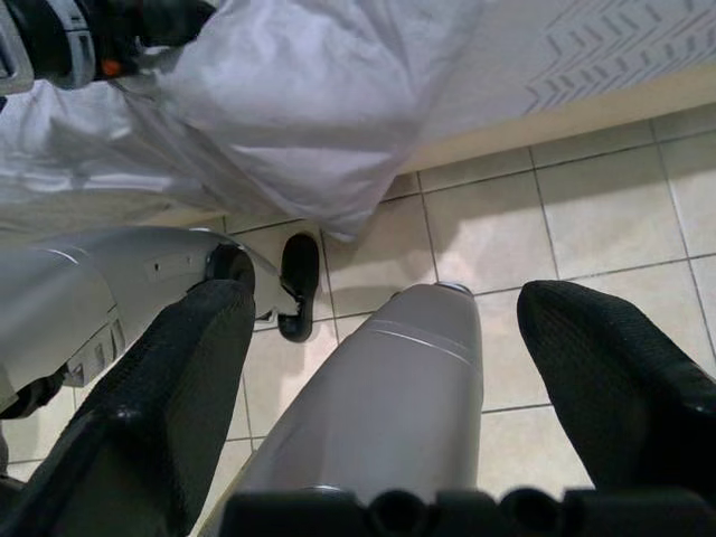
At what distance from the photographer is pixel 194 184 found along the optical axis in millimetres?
456

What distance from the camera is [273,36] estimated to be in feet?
0.943

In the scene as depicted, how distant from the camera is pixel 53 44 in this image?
26.5 cm

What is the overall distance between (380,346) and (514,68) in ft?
1.050

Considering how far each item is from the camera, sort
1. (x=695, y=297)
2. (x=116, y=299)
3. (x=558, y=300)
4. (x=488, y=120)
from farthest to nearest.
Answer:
(x=695, y=297) → (x=488, y=120) → (x=116, y=299) → (x=558, y=300)

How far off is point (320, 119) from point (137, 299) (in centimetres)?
17.8

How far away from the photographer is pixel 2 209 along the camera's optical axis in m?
0.462

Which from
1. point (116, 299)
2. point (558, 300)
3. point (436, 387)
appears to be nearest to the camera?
point (558, 300)

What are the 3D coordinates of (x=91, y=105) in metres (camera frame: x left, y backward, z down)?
(0.225, -0.378, -0.132)

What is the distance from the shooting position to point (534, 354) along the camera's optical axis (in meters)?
0.102

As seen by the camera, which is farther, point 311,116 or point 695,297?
point 695,297

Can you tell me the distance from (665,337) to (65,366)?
0.282 metres

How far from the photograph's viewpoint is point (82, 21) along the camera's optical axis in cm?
27.3

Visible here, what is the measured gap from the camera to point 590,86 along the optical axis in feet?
1.527

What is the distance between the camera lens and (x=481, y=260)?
0.725m

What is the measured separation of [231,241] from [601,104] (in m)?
0.439

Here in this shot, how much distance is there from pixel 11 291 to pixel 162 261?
128mm

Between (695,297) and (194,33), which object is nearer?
(194,33)

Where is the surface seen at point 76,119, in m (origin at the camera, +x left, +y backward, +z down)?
(0.243, -0.386, -0.123)

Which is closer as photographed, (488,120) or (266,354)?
(488,120)

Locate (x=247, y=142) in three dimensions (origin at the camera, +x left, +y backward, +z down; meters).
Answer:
(0.086, -0.350, -0.093)

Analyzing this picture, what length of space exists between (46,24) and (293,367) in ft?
1.958

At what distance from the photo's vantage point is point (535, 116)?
0.511 metres
